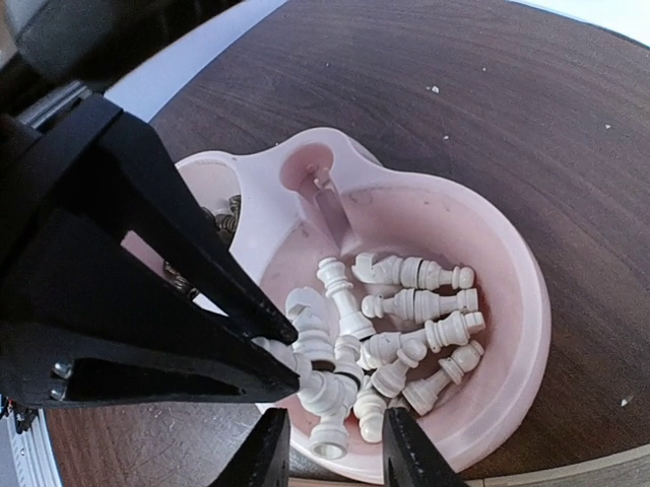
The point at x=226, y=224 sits 244mm from the camera.
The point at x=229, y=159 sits 223mm from the camera.
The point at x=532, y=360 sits 107mm from the camera.
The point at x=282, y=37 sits 397mm from the camera.
